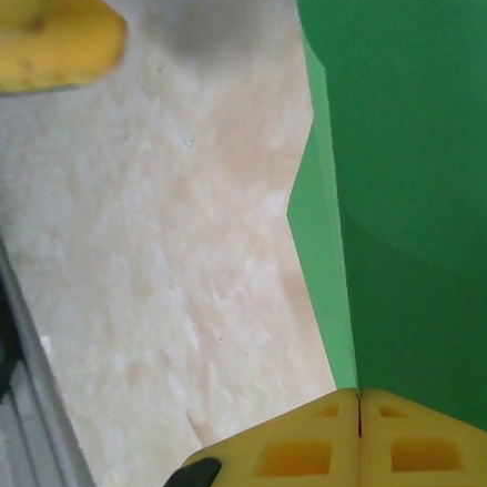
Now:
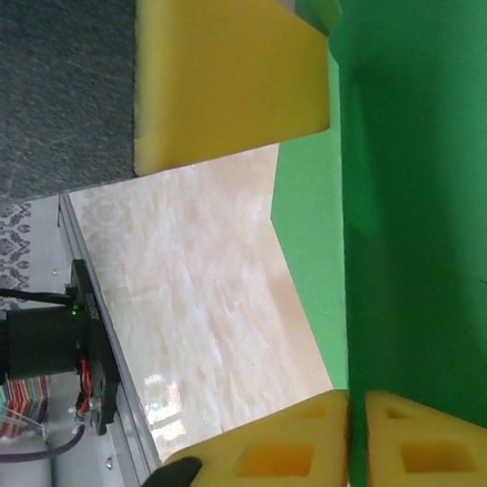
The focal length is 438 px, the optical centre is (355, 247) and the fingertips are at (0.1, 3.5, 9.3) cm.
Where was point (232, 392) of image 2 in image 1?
[210, 379]
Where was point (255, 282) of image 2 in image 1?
[263, 273]
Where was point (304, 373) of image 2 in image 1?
[313, 368]
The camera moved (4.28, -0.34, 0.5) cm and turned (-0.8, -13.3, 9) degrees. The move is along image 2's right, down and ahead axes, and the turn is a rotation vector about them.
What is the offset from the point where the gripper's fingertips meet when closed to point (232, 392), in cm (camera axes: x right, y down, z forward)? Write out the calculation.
Match in image 1: (210, 379)
Lens distortion: small
Corrected for the turn = (210, 379) rotated by (0.8, 13.3, -9) degrees = (337, 379)
Parallax in x = 337 - 232 = 105 px
Pixels from centre = 337 - 355 = -18 px
Depth = (focal length * move right - pixels from centre * move ahead) / parallax = (438 * 4.28 - (-18) * 0.5) / 105 = (1874.64 - (-9)) / 105 = 1883.64 / 105 = 17.9 cm
Right of the camera = (x - centre x) * depth / focal length = (232 - 355) * 17.9 / 438 = -5.0 cm
Down from the camera = (y - centre y) * depth / focal length = (392 - 247) * 17.9 / 438 = 5.9 cm
From the fingertips = (right, down, depth) - fingertips = (-5.0, 5.9, 17.9) - (0.1, 3.5, 9.3) = (-5.1, 2.4, 8.6) cm
Between the fingers? no
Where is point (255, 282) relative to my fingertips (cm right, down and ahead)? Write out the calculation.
Match in image 1: (263, 273)
Lens distortion: small
Corrected for the turn = (263, 273) rotated by (0.8, 13.3, -9) degrees = (370, 272)
Parallax in x = 370 - 255 = 115 px
Pixels from centre = 370 - 355 = 15 px
Depth = (focal length * move right - pixels from centre * move ahead) / parallax = (438 * 4.28 - 15 * 0.5) / 115 = (1874.64 - 7.5) / 115 = 1867.14 / 115 = 16.2 cm
Right of the camera = (x - centre x) * depth / focal length = (255 - 355) * 16.2 / 438 = -3.7 cm
Down from the camera = (y - centre y) * depth / focal length = (282 - 247) * 16.2 / 438 = 1.3 cm
From the fingertips = (right, down, depth) - fingertips = (-3.7, 1.3, 16.2) - (0.1, 3.5, 9.3) = (-3.8, -2.2, 6.9) cm
Between the fingers? no
